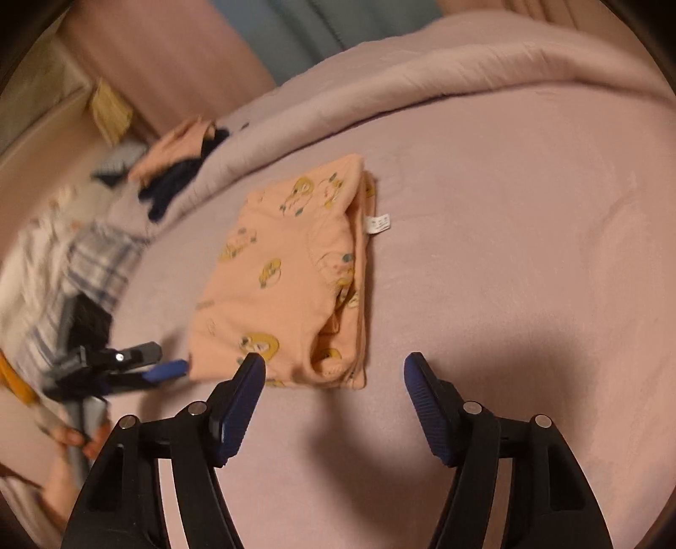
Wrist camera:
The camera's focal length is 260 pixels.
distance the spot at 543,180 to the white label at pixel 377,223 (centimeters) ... 12
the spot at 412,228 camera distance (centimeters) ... 15
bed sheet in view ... Y
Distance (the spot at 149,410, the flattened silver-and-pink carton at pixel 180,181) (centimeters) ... flattened silver-and-pink carton not found
